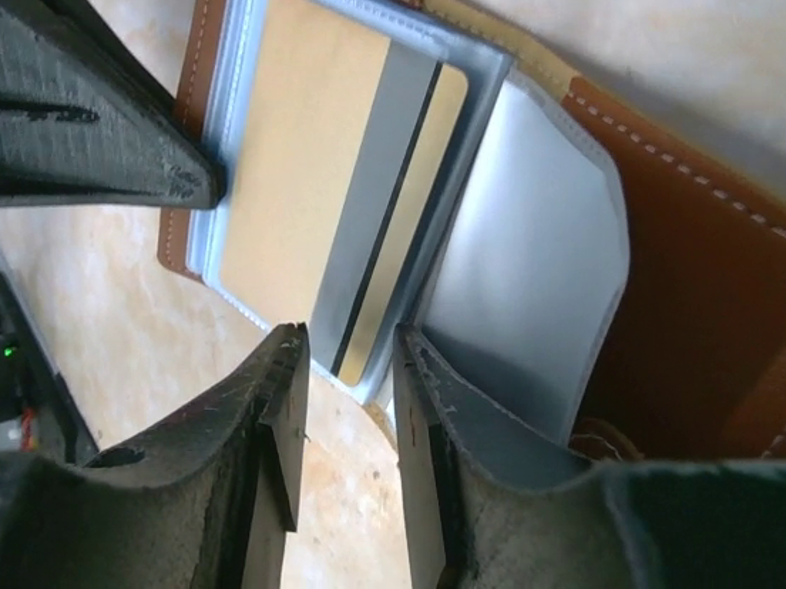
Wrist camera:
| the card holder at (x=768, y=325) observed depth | 8.8cm |
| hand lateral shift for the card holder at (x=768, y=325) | right by 6.2cm |
